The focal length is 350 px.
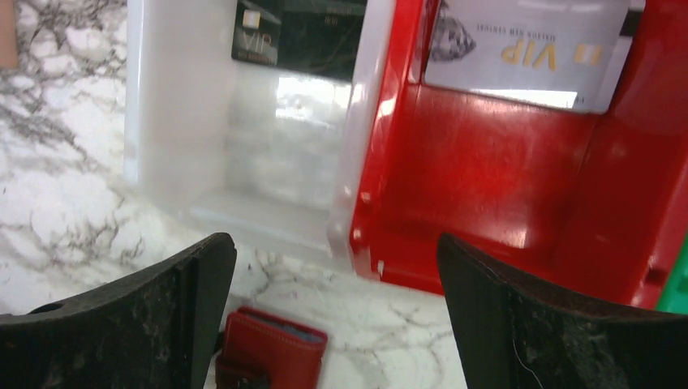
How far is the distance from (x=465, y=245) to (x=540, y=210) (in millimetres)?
112

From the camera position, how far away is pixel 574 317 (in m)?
0.061

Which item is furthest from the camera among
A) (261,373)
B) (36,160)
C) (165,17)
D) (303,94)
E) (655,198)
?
(36,160)

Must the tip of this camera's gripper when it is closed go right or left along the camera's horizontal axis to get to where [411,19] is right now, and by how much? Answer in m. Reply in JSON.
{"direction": "right", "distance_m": 0.030}

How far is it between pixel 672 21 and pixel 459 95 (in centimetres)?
9.3

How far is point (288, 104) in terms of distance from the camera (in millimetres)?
230

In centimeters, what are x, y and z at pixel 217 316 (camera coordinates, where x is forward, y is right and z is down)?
(12.9, -4.7, 4.4)

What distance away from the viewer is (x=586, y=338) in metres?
0.056

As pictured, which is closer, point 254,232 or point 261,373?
point 254,232

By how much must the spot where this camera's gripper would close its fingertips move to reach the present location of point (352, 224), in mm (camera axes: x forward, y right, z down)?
(6, 8, -7)

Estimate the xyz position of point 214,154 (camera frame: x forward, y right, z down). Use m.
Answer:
(0.235, -0.088, -0.028)

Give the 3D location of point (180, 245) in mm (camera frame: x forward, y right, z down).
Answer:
(276, -131, 38)

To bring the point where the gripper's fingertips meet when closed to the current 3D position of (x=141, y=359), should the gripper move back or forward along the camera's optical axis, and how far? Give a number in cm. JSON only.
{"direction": "back", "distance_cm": 6.6}

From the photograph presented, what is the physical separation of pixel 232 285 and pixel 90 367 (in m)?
0.212

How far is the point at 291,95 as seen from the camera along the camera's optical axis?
228 mm

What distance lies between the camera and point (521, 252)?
0.214m

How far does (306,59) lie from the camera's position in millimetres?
220

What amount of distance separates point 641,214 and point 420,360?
6.64 inches

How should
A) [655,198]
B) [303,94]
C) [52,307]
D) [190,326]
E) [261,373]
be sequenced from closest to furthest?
[52,307] → [190,326] → [655,198] → [303,94] → [261,373]

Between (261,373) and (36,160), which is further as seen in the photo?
(36,160)

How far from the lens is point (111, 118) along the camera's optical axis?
0.871 feet

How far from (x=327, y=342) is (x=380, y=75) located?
7.74 inches

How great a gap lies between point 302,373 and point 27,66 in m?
0.318

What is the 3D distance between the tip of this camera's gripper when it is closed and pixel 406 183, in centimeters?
8.9

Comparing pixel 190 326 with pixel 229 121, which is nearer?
pixel 190 326

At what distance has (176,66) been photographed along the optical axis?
18.6 cm

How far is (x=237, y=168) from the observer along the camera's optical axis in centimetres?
24.9
